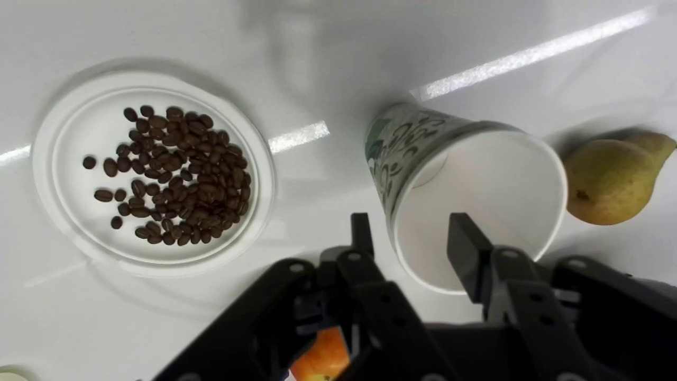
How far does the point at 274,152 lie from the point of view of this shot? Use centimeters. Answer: About 28.0 cm from the camera.
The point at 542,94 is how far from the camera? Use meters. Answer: Approximately 0.295 m.
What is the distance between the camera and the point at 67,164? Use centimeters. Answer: Estimated at 25.3 cm.
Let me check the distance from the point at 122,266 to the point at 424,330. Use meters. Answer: Looks like 0.270 m.
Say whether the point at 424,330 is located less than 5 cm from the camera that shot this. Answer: no
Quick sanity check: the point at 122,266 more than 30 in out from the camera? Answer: no
